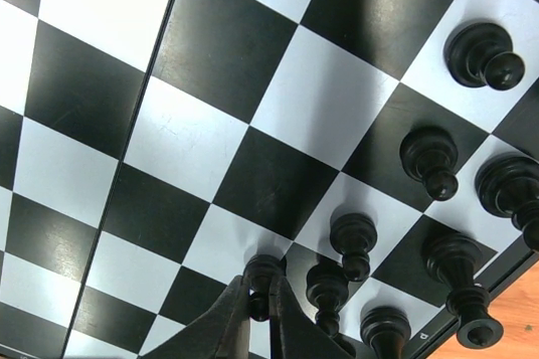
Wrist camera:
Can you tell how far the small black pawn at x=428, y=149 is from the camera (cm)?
About 12.2 centimeters.
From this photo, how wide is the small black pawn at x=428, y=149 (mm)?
About 15 millimeters.
